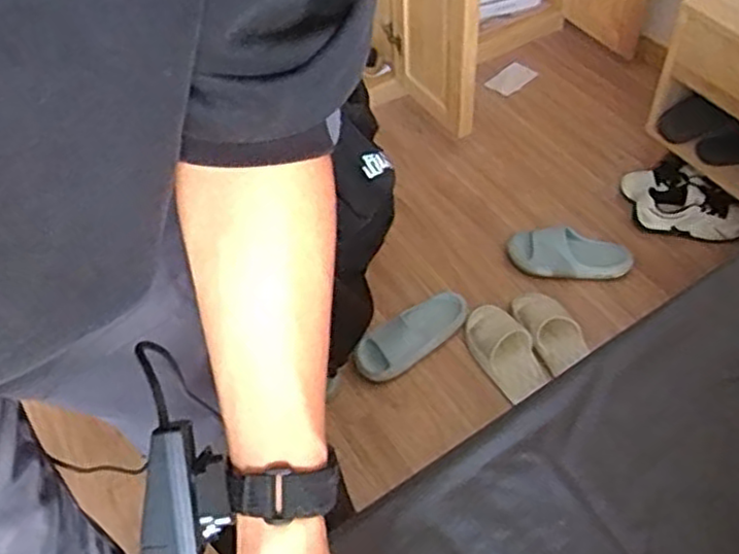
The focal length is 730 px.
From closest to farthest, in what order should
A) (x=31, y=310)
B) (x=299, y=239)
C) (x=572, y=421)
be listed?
1. (x=31, y=310)
2. (x=299, y=239)
3. (x=572, y=421)

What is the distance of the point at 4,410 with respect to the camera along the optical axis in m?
0.61

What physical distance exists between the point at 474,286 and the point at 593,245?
273mm

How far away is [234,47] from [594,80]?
1.90 meters

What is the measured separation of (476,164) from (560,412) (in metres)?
1.06

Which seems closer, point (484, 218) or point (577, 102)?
point (484, 218)

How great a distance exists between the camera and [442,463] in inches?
34.99

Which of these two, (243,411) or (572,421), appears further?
(572,421)

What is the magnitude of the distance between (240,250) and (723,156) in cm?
137.9

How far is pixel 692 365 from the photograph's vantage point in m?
0.96

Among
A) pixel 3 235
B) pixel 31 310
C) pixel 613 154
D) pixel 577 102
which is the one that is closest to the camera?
pixel 3 235

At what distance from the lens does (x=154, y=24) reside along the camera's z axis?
0.26 m

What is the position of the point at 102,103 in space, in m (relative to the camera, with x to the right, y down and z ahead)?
(-0.100, -0.065, 0.279)

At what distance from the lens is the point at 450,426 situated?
4.543 ft

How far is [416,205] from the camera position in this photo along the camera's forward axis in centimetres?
178.3

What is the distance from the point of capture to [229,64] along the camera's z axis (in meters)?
0.30

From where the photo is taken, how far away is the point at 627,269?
154.2 centimetres

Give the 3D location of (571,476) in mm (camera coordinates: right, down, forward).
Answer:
(244, 241, 870)

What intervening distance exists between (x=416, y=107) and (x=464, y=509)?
136.5 centimetres

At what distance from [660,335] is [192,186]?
2.595ft

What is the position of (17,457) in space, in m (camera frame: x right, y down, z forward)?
(-0.308, 0.158, 0.651)

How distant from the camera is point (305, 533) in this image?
1.209 ft

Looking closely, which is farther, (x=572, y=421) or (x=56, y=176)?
(x=572, y=421)
